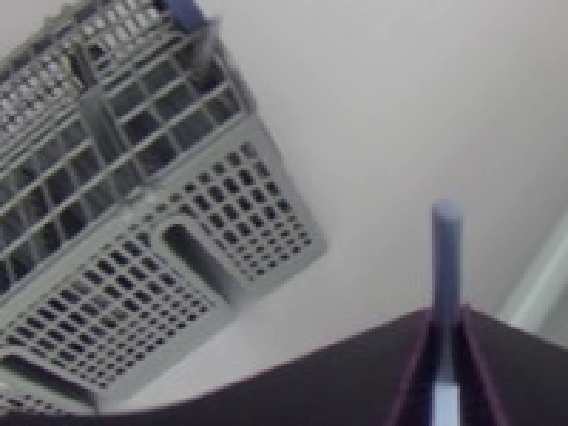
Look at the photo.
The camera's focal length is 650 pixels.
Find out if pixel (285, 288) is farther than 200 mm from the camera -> Yes
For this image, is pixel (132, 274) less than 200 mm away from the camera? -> No
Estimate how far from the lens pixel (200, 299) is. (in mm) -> 302 mm
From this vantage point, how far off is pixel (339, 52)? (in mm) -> 411 mm
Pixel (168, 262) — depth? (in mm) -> 273 mm
